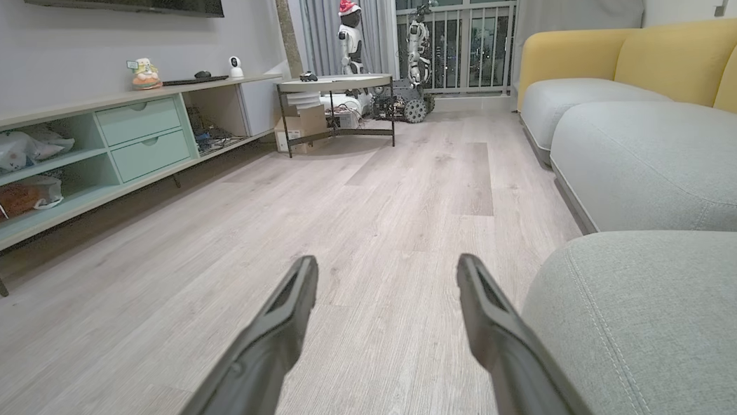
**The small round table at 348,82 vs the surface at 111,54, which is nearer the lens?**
The surface at 111,54

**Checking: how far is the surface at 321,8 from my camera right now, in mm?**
3561 mm

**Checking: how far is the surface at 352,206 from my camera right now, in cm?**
157.9 cm

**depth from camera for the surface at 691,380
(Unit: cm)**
26.3 cm

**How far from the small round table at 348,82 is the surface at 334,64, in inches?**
61.4 in

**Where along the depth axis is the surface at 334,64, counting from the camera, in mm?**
3692 mm

